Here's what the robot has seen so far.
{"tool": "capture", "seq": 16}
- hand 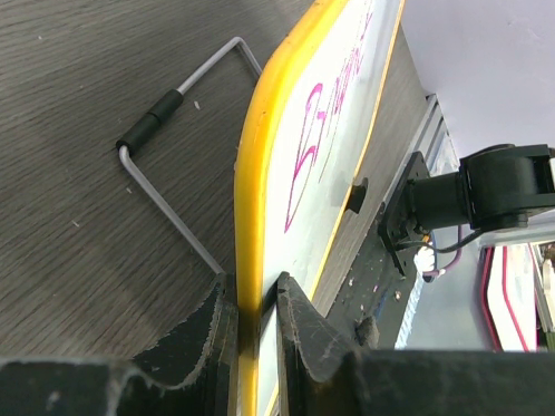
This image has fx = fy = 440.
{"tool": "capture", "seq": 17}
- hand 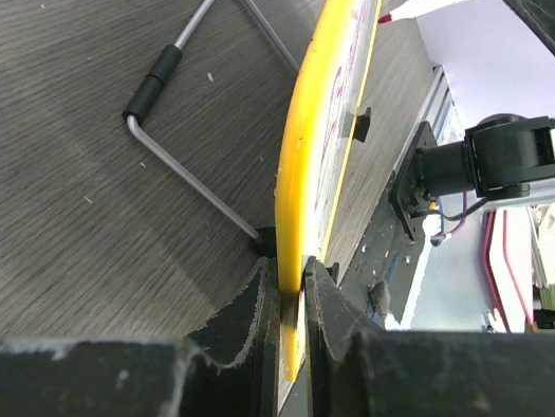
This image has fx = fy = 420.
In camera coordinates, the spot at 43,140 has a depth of 6.9in.
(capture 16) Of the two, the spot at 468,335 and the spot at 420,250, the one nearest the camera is the spot at 420,250.
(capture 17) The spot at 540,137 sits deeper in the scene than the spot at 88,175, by 8.8in.
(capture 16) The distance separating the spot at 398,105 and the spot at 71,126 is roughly 19.4in.
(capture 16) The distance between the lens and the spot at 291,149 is 4.4in.
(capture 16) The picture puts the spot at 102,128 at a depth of 8.6in.
